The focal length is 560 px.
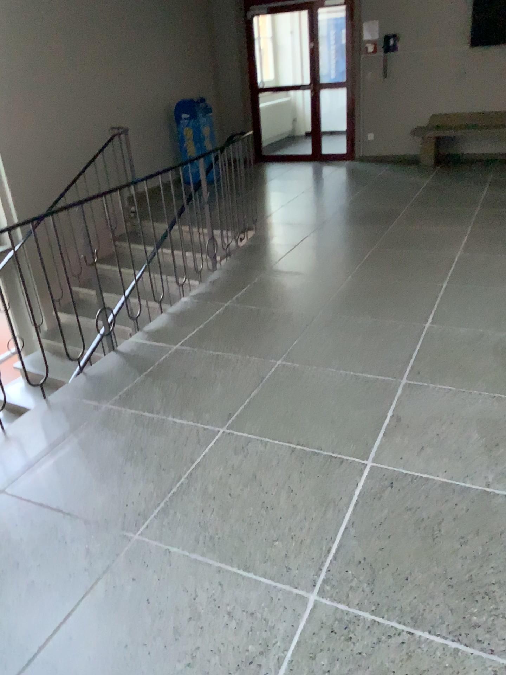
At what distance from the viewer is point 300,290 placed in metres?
3.99

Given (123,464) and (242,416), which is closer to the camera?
(123,464)

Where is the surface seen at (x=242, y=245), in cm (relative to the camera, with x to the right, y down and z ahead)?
(-8, -75, 490)

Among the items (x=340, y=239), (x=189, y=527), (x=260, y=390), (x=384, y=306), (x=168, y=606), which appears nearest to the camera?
(x=168, y=606)

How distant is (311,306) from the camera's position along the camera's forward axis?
3.73 m

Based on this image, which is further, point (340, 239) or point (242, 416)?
point (340, 239)

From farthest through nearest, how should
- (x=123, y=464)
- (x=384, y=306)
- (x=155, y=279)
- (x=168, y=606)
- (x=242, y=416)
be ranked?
(x=155, y=279), (x=384, y=306), (x=242, y=416), (x=123, y=464), (x=168, y=606)

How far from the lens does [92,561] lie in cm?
193

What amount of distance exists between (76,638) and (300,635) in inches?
26.4

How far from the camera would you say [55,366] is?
3023 millimetres

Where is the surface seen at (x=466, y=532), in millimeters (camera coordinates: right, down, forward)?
(732, 690, 1902)

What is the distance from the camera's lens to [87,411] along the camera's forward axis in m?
2.79

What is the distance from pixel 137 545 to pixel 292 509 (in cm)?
58

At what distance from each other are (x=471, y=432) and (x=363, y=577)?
909 millimetres

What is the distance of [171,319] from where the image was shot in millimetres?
3738

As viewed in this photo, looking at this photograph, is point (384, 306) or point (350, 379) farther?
point (384, 306)

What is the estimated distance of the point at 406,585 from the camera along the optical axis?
1739 mm

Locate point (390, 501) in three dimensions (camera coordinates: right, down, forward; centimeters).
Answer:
(51, 63, 206)

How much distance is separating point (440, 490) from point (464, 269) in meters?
2.40

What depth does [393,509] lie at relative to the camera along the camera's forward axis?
2.03 metres

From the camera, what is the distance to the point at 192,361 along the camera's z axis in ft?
10.4

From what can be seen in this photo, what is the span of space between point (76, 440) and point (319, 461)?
44.3 inches

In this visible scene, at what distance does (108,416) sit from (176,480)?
635 mm
